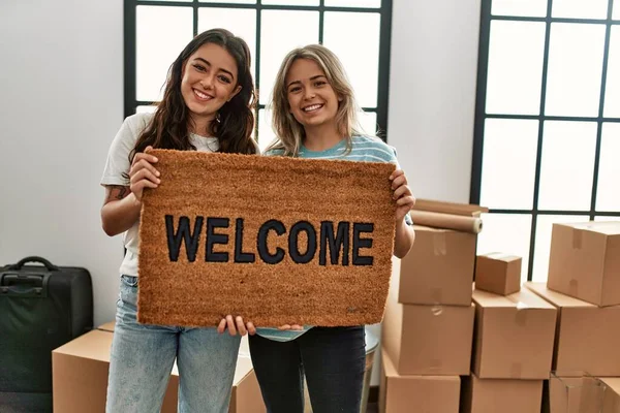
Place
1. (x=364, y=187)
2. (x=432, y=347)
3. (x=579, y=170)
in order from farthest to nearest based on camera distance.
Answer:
(x=579, y=170) > (x=432, y=347) > (x=364, y=187)

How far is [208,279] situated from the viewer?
113 centimetres

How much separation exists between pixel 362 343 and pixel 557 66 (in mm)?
1776

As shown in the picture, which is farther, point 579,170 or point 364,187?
point 579,170

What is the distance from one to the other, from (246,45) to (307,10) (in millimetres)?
1105

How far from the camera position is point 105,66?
7.31 feet

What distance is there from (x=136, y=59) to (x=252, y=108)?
1.15m

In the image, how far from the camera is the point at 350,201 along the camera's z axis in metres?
1.17

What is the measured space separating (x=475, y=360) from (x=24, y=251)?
2.04m

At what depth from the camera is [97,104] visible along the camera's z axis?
224 cm

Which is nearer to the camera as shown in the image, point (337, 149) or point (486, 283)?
point (337, 149)

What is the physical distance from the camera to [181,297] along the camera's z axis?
3.71 feet

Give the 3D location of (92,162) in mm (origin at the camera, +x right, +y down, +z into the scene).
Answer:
(-976, -197, 2270)

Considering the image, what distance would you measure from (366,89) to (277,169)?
1.31m

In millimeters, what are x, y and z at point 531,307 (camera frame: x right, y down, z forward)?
(852, 387, 1945)

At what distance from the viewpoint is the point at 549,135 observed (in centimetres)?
238

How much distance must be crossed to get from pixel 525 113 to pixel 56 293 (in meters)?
2.23

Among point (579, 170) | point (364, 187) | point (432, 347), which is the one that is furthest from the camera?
point (579, 170)

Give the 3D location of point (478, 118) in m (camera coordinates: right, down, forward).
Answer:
(0.77, -0.40, 2.29)

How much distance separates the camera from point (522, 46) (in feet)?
7.59

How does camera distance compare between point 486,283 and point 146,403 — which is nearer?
point 146,403

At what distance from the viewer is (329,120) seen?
131 cm

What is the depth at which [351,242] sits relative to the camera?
1176 mm
